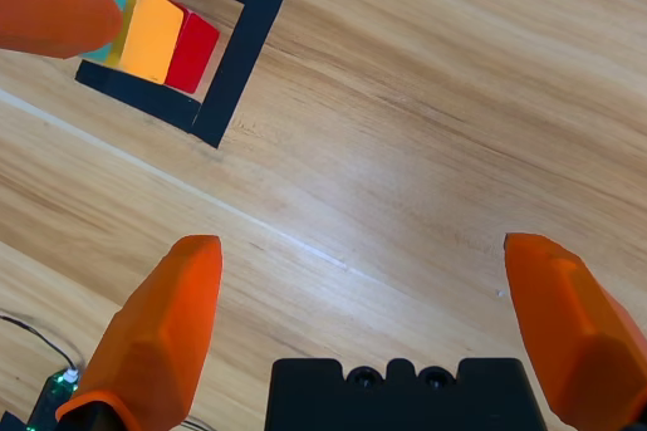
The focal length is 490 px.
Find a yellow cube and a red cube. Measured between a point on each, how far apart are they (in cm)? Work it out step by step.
Yellow cube: at (153, 32), depth: about 22.9 cm
Red cube: at (196, 52), depth: about 27.4 cm
Offset in the image plane: about 0.9 cm
Depth offset = 27.4 - 22.9 = 4.5 cm
Distance = sqrt(offset in the image plane^2 + depth offset^2) = sqrt(0.9^2 + 4.5^2) = 4.6 cm
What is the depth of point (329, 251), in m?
0.293
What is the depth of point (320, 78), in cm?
28.3
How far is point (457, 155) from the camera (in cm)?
27.7
